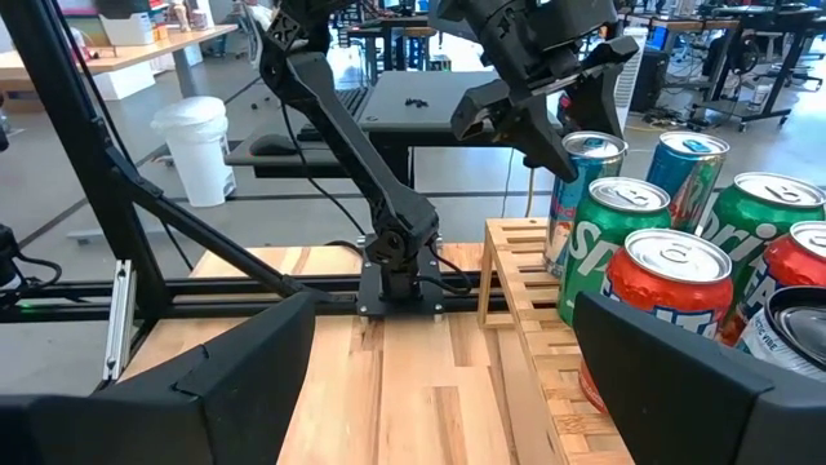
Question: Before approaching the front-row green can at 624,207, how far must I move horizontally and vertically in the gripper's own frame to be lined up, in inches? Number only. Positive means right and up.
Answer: [5.3, -1.0]

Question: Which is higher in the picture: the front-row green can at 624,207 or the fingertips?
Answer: the front-row green can at 624,207

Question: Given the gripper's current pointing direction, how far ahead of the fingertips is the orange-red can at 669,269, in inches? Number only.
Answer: 4.2

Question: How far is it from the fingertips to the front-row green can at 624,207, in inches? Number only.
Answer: 8.7

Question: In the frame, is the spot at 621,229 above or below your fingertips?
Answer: above

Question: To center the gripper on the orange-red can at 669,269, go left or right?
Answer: right

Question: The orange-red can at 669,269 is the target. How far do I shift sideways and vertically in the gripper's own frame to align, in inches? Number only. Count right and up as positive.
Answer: [5.1, -1.6]

